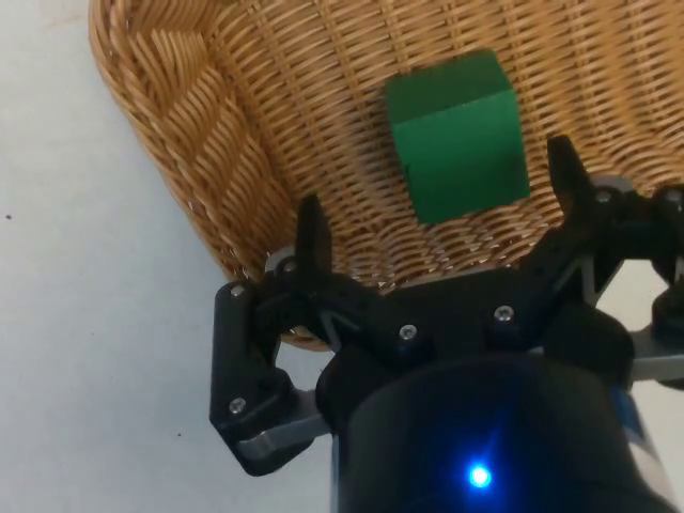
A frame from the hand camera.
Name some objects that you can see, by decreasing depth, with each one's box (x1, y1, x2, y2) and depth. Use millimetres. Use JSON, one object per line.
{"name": "brown wicker basket", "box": [90, 0, 684, 289], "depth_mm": 309}
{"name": "green cube", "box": [385, 50, 530, 223], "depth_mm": 257}

